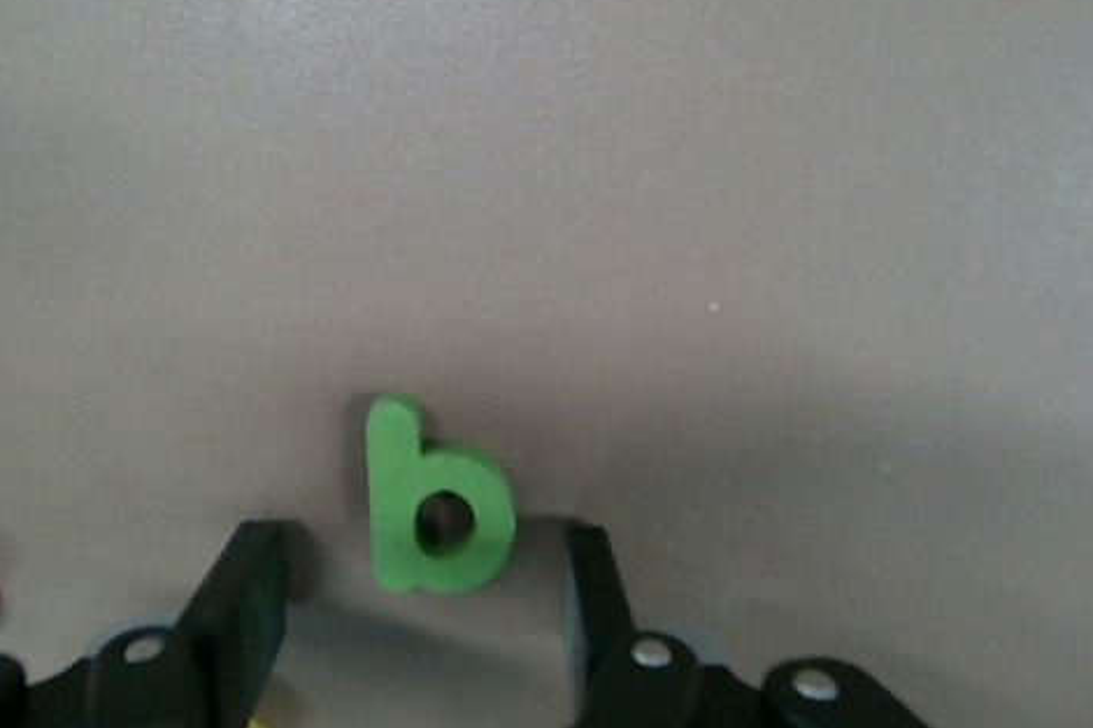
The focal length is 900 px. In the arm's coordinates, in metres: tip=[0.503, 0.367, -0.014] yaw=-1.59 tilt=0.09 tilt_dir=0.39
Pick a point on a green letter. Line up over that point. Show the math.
Green letter: at (431, 505)
Spot straight below the gripper: (427, 575)
Offset right in the image ≈ 0.002 m
Offset up in the image ≈ 0.014 m
Image right, in the arm's axes = (cos(yaw), sin(yaw)) = (cos(-1.59), sin(-1.59)) = (-0.019, -1.000)
Image up, in the arm's axes = (-sin(yaw), cos(yaw)) = (1.000, -0.019)
Move = offset right × image right + offset up × image up = 0.002 × (-0.019, -1.000) + 0.014 × (1.000, -0.019) = (0.014, -0.002) m
Goal = tip + move = (0.503, 0.367) + (0.014, -0.002) = (0.517, 0.365) m
Length of the move = √(0.014² + (-0.002)²) = 0.014 m
Lined up before moving (within 0.02 m)? 0.014 < 0.02, so yes
